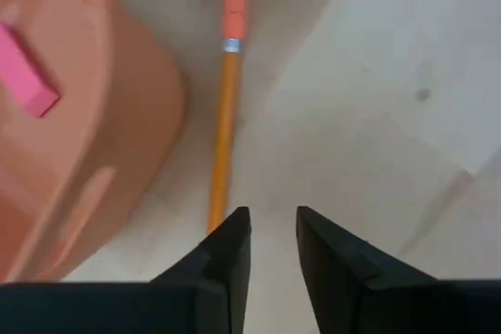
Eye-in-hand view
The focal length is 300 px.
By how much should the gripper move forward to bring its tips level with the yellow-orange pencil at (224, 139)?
That'd be 3.7 centimetres.
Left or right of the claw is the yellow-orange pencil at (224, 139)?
Left, that's it.
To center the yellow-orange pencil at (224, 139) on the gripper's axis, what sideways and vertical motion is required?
Shift 2.0 centimetres to the left and 2.2 centimetres up.
